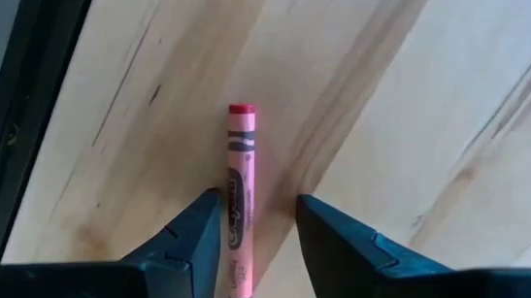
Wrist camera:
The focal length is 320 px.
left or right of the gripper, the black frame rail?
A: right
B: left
B: left
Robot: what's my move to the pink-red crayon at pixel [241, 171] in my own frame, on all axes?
0.009 m to the left, then 0.014 m up, then 0.002 m back
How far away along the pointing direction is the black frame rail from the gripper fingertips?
0.012 m
